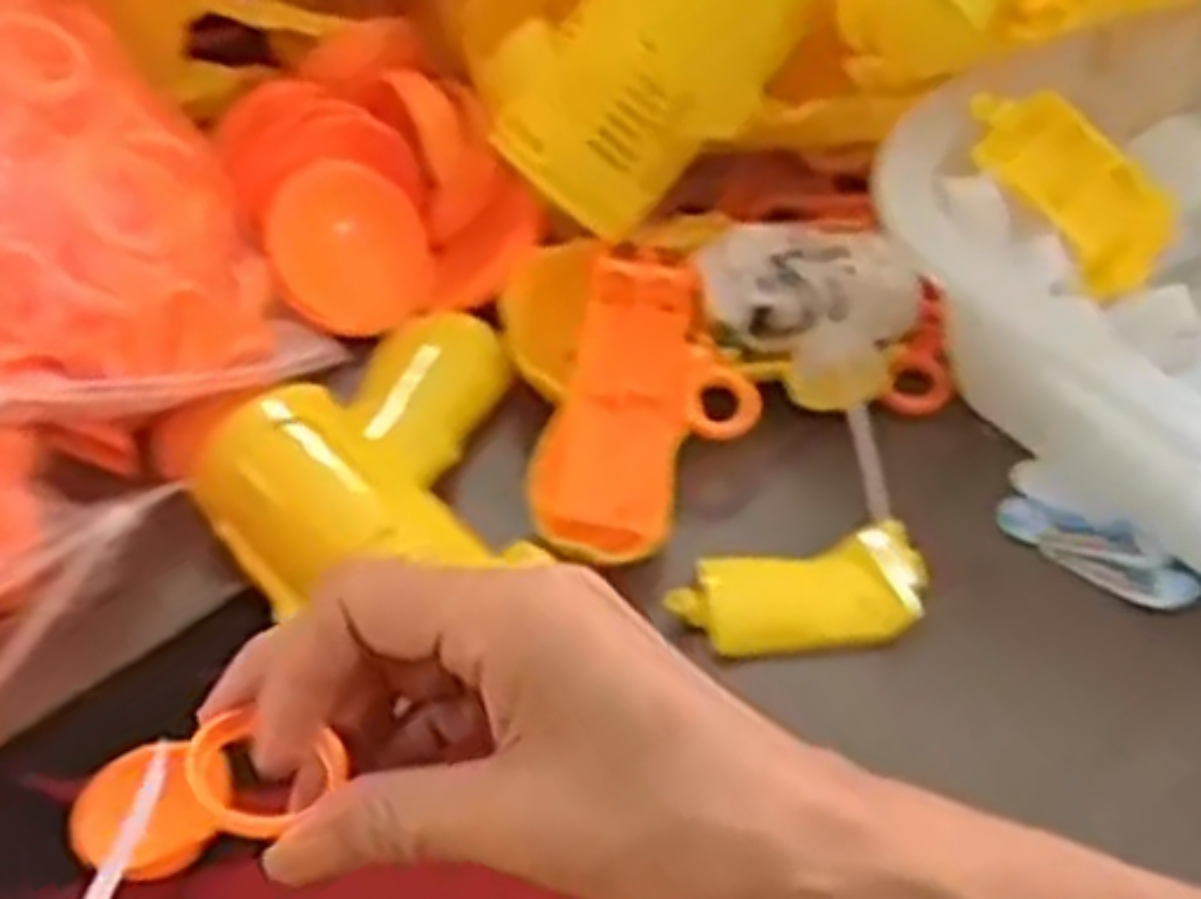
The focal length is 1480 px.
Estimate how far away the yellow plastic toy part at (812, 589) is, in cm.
46.9
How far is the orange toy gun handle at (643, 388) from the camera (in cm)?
48.8
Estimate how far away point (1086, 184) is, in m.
0.456
